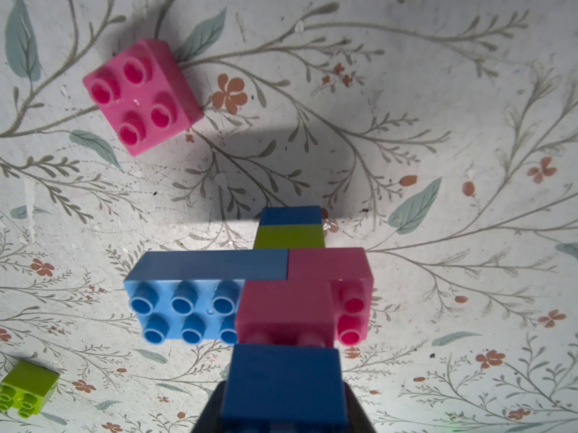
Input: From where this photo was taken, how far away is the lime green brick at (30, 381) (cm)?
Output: 22.3cm
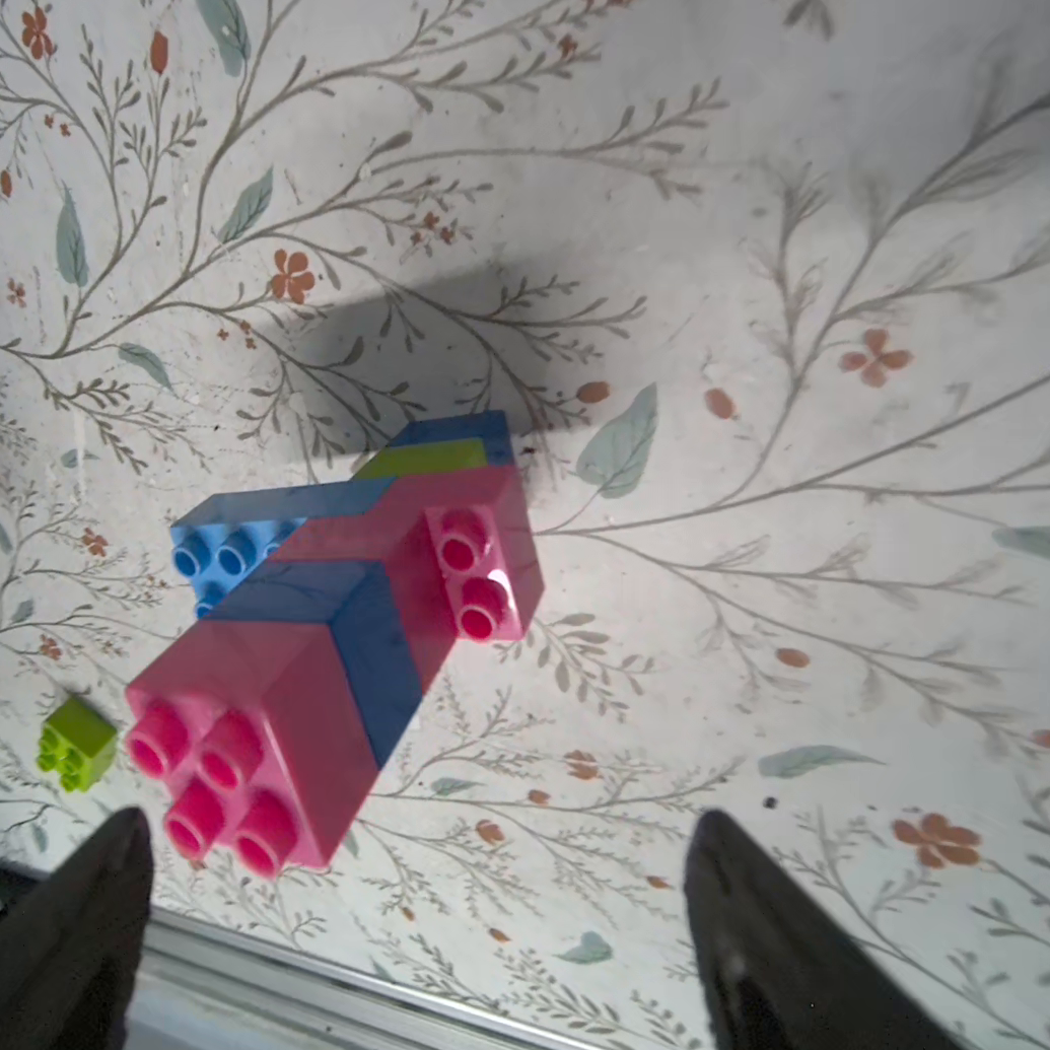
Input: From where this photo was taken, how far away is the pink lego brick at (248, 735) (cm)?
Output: 10.4cm
